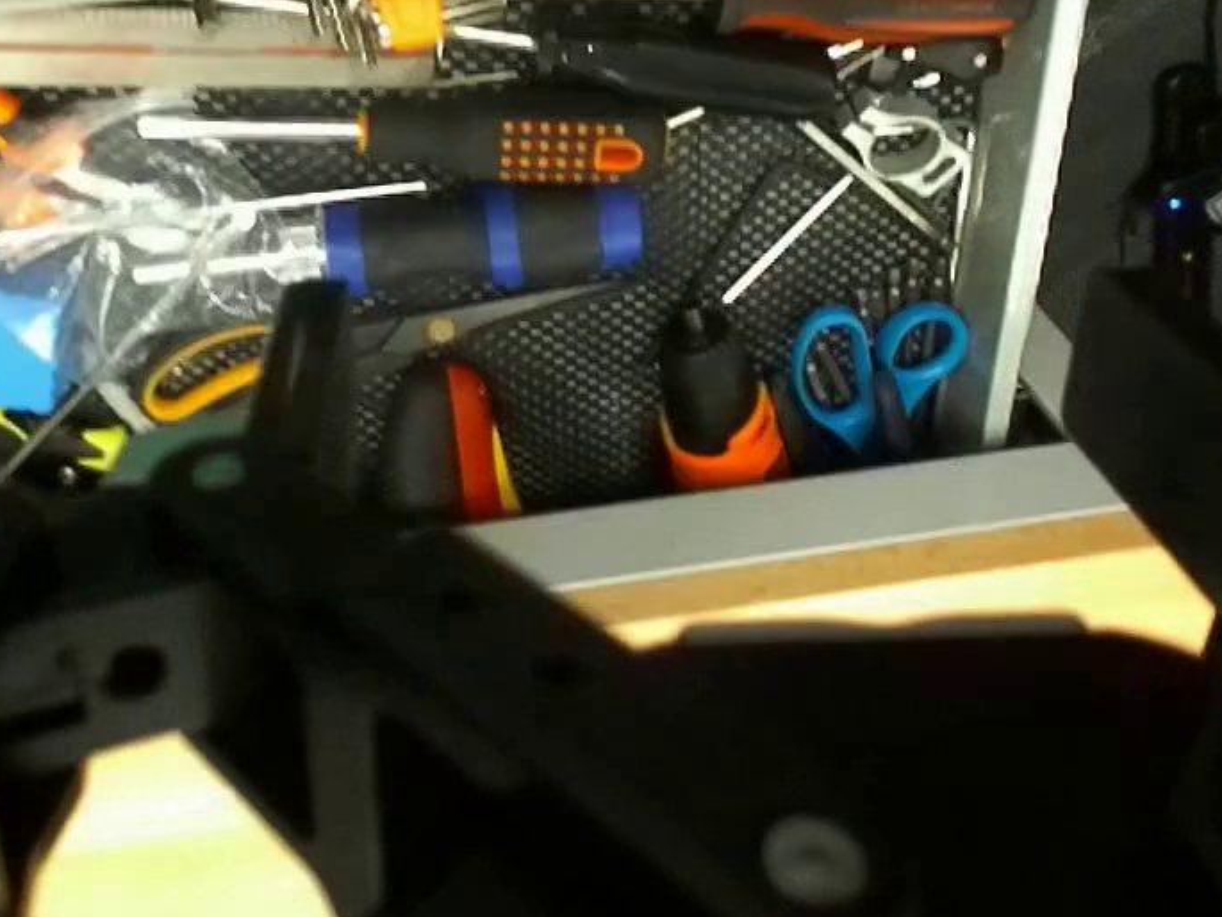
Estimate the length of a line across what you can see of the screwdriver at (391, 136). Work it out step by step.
Physical size ~ 16.8 cm
Edge pixels: (141, 136), (664, 136)
Apparent size = 664 - 141 = 523 px
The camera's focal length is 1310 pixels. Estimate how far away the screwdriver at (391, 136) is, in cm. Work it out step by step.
Depth = focal length * physical size / apparent size = 1310 * 16.8 / 523 = 42.1 cm
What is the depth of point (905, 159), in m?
0.473
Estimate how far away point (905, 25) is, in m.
0.409
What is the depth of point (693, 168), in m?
0.469
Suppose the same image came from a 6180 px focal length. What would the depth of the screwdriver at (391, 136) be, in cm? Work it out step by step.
Depth = focal length * physical size / apparent size = 6180 * 16.8 / 523 = 198.5 cm
